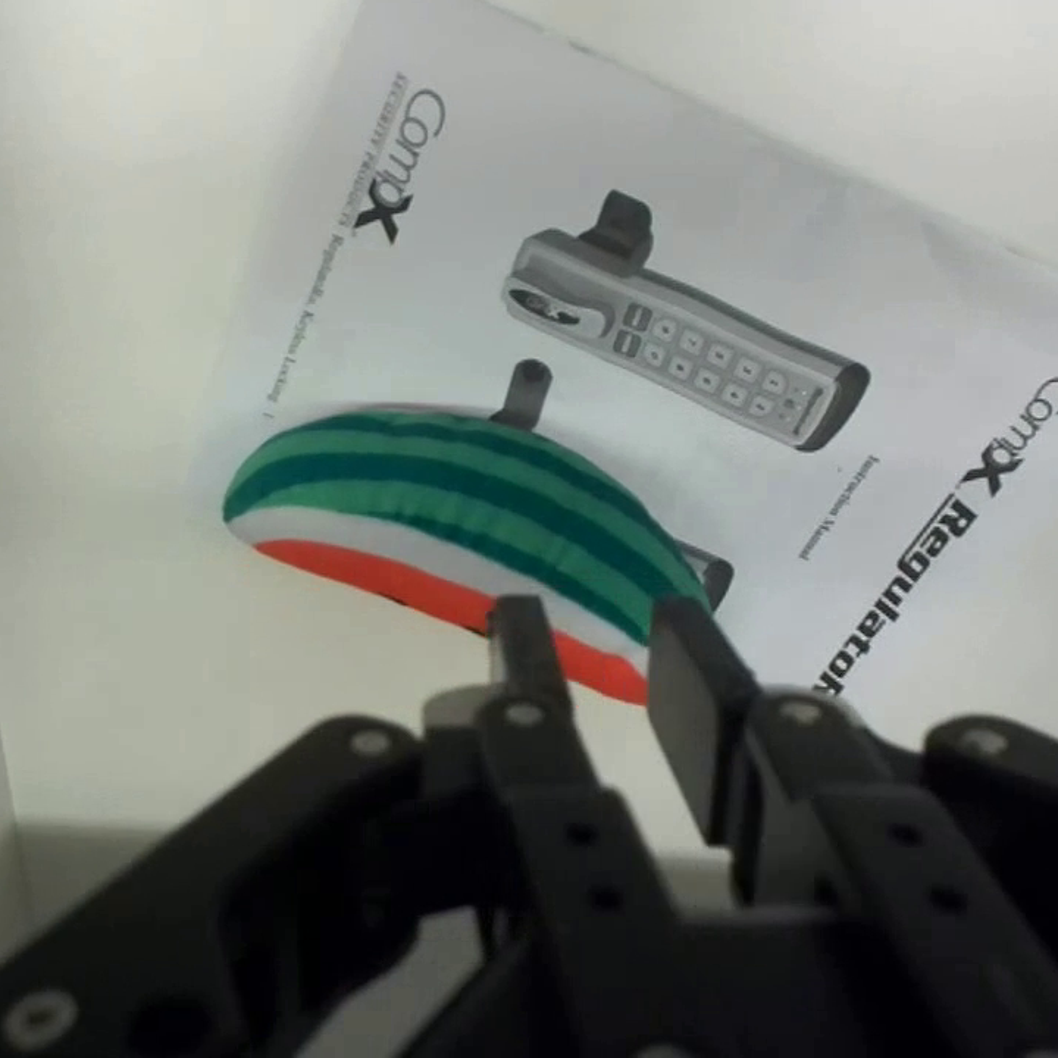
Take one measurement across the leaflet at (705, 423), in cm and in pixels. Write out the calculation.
True size ≈ 21.5 cm
Endpoints: (272, 223), (993, 556)
Apparent size = sqrt((993 - 272)^2 + (556 - 223)^2) = 794 px
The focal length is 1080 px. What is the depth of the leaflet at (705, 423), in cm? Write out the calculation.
Distance from the camera = focal length * true size / apparent size = 1080 * 21.5 / 794 = 29.2 cm
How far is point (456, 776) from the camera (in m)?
0.124
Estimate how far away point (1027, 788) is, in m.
0.112
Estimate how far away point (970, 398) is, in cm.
27.9
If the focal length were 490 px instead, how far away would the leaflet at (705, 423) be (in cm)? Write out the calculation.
Distance from the camera = focal length * true size / apparent size = 490 * 21.5 / 794 = 13.3 cm
